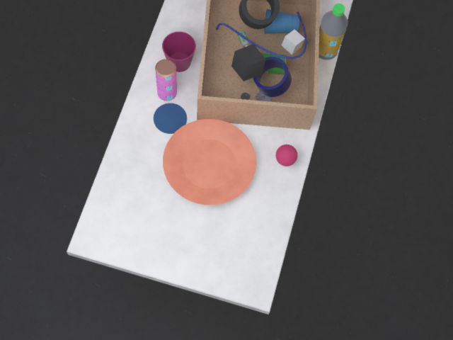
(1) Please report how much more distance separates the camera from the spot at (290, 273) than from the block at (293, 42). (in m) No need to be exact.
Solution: The spot at (290, 273) sits 0.7 m further back.
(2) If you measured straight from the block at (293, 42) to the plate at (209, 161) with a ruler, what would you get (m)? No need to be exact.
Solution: The distance is about 0.4 m.
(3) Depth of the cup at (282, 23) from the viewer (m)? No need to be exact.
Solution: 2.0 m from the camera.
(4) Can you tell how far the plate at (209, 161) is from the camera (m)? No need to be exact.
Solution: Approximately 1.9 m.
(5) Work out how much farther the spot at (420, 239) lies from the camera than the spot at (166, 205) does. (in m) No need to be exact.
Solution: It's 0.9 m deeper.
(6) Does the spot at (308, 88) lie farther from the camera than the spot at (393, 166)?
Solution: No
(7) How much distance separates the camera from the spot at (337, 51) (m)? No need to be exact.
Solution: Approximately 2.0 m.
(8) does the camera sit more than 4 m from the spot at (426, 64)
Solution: No
